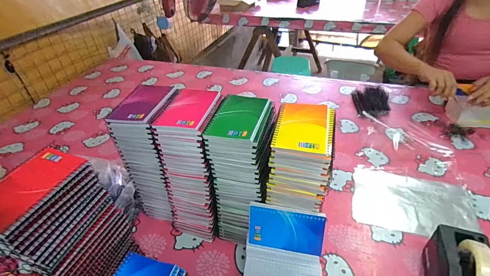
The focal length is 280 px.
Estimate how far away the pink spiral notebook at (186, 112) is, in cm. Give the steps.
Edges: (152, 127), (220, 94)
True size ≈ 14.0 cm
Size in the image = √((220 - 152)² + (127 - 94)²) = 76 px
Depth = focal length × true size / size in the image = 280 × 14.0 / 76 = 51.6 cm
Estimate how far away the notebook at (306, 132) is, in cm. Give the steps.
Edges: (273, 133), (333, 133)
True size ≈ 9.8 cm
Size in the image = 333 - 273 = 60 px
Depth = focal length × true size / size in the image = 280 × 9.8 / 60 = 45.7 cm
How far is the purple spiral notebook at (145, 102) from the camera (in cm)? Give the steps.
Edges: (106, 121), (176, 88)
True size ≈ 15.1 cm
Size in the image = √((176 - 106)² + (121 - 88)²) = 77 px
Depth = focal length × true size / size in the image = 280 × 15.1 / 77 = 54.9 cm
